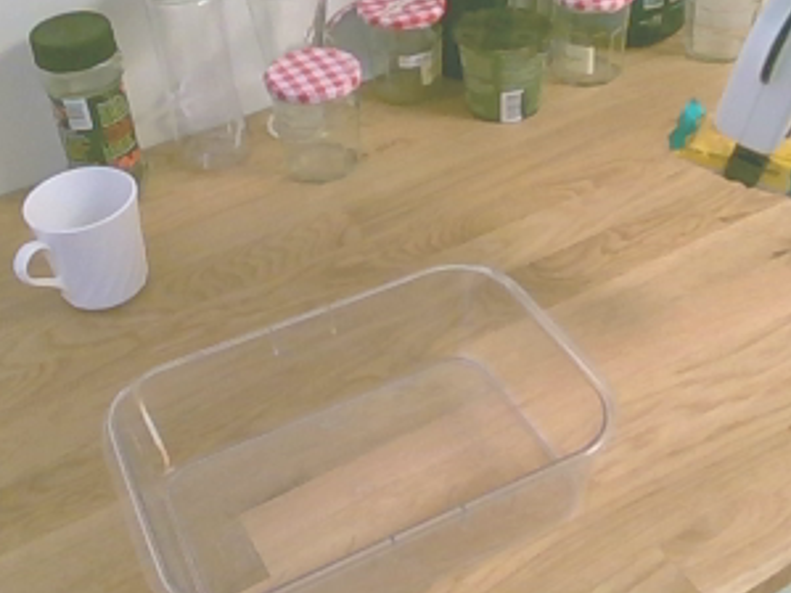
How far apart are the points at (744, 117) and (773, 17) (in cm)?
5.7
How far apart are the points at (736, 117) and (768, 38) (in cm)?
5.0
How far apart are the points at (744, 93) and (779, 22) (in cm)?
4.2
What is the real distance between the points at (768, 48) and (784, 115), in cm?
3.7
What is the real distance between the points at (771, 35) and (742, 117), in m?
0.05
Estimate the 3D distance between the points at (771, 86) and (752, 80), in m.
0.009
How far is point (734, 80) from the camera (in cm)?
53.0
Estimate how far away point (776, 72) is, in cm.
51.4
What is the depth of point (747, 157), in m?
0.66
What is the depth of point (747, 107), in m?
0.53
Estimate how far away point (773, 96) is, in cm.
52.2
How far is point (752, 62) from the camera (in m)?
0.52
